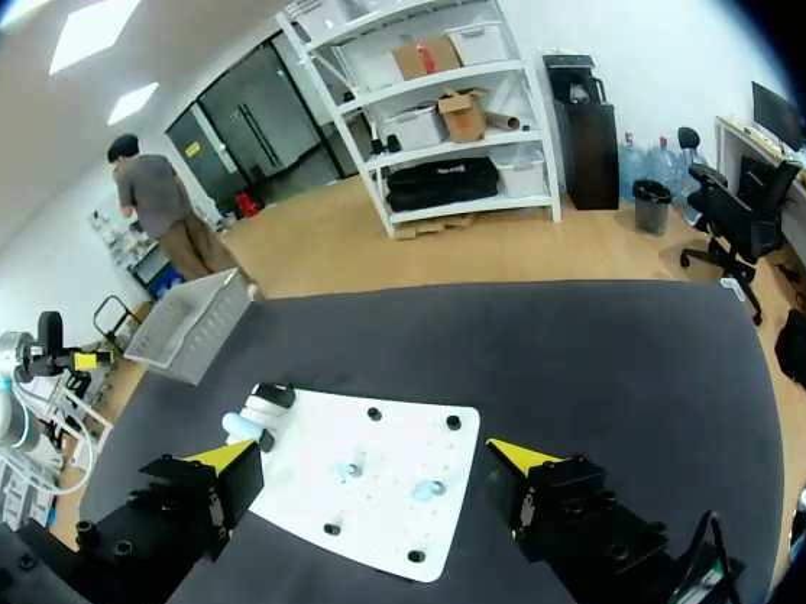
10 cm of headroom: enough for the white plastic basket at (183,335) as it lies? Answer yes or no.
Yes

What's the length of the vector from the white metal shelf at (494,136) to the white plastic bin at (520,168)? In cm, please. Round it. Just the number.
27

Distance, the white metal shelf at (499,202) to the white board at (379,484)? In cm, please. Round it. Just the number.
183

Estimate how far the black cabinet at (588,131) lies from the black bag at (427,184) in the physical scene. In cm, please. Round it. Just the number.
109

